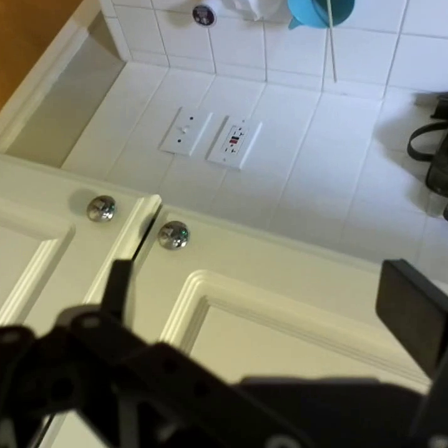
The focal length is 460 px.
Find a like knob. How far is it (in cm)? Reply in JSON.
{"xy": [173, 235], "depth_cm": 42.0}
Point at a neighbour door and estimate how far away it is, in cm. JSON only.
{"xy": [271, 336], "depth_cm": 38.2}
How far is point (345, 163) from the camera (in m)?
0.797
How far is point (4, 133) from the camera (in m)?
0.997
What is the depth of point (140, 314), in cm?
39.7
